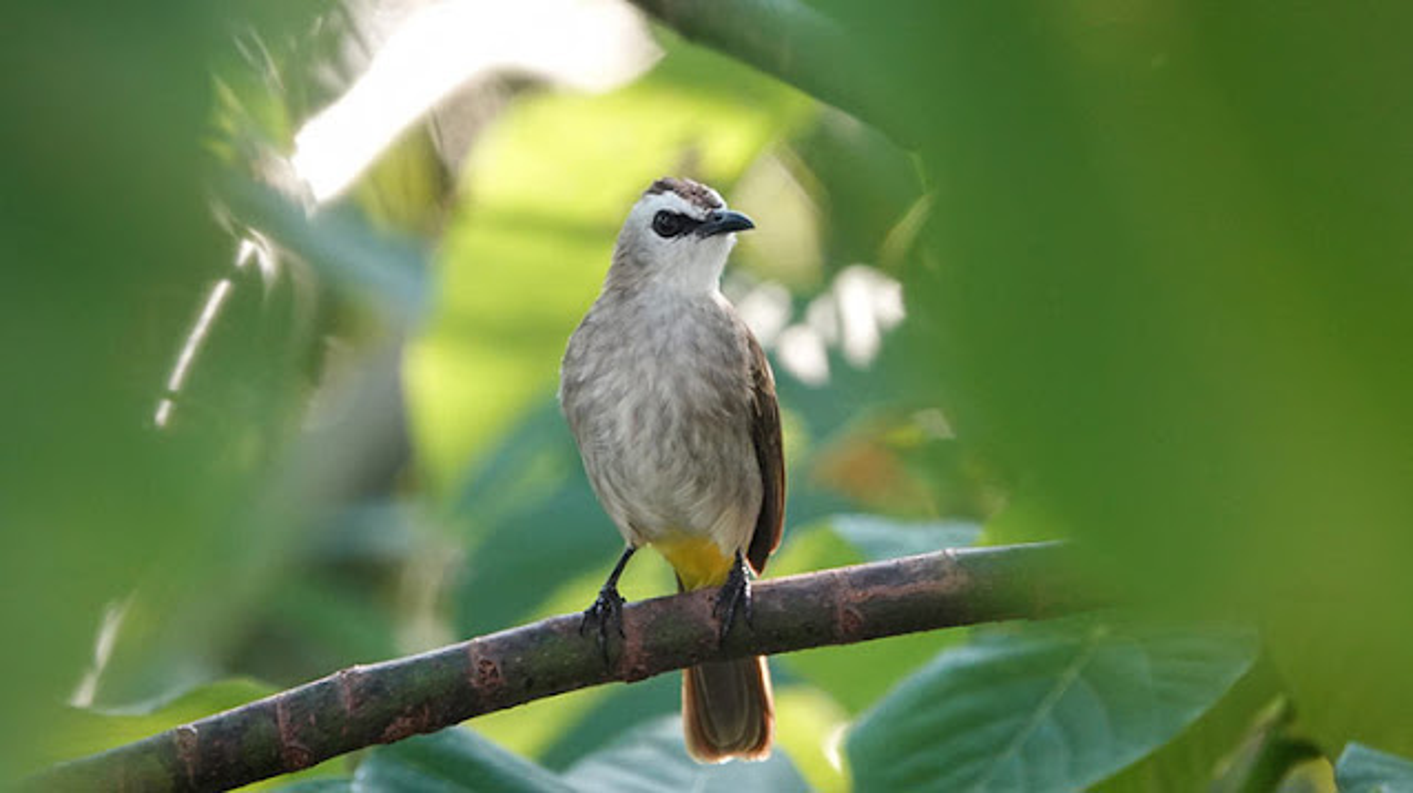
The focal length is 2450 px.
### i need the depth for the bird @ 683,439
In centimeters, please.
about 76.1 centimeters

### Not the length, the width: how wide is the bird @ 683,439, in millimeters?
about 61 millimeters

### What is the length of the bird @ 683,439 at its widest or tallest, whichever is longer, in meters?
about 0.180 meters

